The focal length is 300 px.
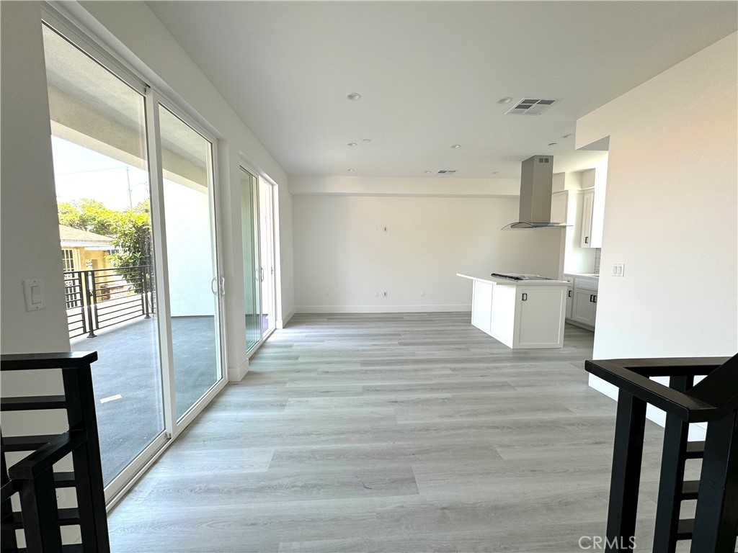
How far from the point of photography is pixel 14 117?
105cm

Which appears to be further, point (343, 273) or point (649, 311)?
point (343, 273)

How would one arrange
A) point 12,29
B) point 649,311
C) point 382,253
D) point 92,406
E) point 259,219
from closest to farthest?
1. point 92,406
2. point 12,29
3. point 649,311
4. point 259,219
5. point 382,253

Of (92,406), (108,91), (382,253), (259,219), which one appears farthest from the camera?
(382,253)

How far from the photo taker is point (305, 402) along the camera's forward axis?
263 centimetres

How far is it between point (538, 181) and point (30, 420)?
5.57 meters

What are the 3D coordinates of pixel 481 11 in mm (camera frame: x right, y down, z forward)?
(625, -1482, 1678)

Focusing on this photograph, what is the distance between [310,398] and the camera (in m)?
2.71

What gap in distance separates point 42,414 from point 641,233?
3880mm

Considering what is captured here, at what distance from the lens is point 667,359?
2.79ft

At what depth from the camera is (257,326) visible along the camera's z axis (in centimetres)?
419

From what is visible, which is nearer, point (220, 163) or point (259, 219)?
point (220, 163)

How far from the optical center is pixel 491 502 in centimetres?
160

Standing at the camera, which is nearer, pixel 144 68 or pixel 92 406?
pixel 92 406

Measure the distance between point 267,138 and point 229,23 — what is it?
202cm

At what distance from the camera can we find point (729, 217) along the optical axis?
6.34ft

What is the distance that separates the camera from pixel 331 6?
1654 mm

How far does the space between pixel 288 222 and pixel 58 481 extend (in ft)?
17.4

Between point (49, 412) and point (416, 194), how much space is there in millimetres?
5840

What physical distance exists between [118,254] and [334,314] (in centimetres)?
476

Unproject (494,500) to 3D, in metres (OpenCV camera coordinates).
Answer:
(0.67, 1.21, 1.62)

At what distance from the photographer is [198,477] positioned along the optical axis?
5.82ft

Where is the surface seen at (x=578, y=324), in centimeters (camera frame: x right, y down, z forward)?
(387, 89, 555)
